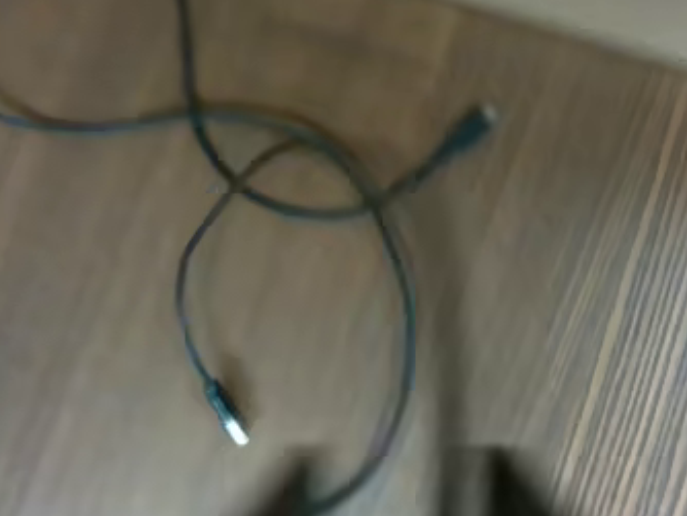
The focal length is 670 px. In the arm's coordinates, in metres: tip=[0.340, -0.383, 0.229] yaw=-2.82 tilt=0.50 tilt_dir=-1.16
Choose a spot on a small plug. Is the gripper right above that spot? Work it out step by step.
Small plug: at (231, 418)
Going straight down, the gripper lands at: (433, 333)
Offset right in the picture ~ -0.102 m
Offset up in the picture ~ -0.045 m
Picture right, in the arm's axes = (cos(yaw), sin(yaw)) = (cos(-2.82), sin(-2.82)) = (-0.949, -0.316)
Picture up, in the arm's axes = (-sin(yaw), cos(yaw)) = (0.316, -0.949)
Move = offset right * picture right + offset up * picture up = -0.102 * (-0.949, -0.316) + (-0.045) * (0.316, -0.949) = (0.083, 0.075) m
New position = tip + move = (0.340, -0.383) + (0.083, 0.075) = (0.423, -0.308) m
Length of the move = sqrt(0.083**2 + 0.075**2) = 0.112 m
Lined up (within 0.02 m)? 0.112 >= 0.02, so no
